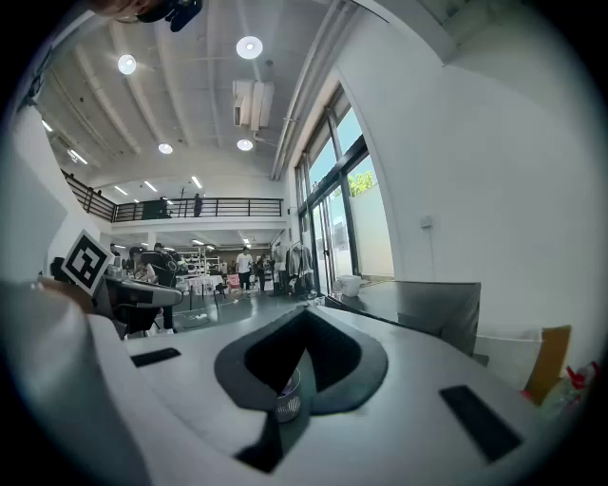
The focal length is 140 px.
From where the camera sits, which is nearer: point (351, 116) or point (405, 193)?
point (405, 193)

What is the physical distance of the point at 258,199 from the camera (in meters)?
5.221

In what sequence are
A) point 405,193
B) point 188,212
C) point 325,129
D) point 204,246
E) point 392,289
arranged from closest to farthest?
point 392,289
point 405,193
point 325,129
point 188,212
point 204,246

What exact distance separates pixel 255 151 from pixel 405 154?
5.342 m

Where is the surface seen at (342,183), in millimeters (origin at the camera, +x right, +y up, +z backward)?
(608, 938, -2349)

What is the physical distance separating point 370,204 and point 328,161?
5.367 feet

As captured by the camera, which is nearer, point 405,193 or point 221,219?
point 405,193

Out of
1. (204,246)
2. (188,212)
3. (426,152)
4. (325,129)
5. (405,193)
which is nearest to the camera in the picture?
(426,152)

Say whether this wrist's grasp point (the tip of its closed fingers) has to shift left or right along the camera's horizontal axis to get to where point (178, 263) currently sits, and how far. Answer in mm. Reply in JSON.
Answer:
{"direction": "left", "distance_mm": 1819}

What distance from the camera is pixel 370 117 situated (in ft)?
4.153

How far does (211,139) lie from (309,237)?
4.793 meters

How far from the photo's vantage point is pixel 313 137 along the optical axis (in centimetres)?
353.9

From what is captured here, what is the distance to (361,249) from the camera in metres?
2.066

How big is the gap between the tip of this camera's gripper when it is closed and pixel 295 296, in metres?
3.796

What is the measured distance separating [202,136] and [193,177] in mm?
1483

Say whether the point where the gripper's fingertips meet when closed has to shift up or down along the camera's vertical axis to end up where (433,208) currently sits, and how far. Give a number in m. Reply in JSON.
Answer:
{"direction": "up", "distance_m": 0.269}

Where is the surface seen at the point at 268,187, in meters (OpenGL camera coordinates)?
(-1.537, 2.005, -5.404)

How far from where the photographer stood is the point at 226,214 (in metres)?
4.752

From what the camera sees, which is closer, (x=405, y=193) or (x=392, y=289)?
(x=392, y=289)

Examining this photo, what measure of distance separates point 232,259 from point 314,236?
3.451 m

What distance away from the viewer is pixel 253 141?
4209 millimetres

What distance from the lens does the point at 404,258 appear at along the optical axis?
110.0cm

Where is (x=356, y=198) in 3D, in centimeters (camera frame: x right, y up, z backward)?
(76.7, 60.7, -211.6)

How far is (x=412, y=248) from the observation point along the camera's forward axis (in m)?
1.020

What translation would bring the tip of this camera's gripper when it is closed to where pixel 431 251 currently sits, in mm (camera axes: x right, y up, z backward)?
(929, -44, -758)

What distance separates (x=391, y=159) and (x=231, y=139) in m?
5.072

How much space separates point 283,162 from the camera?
486.0cm
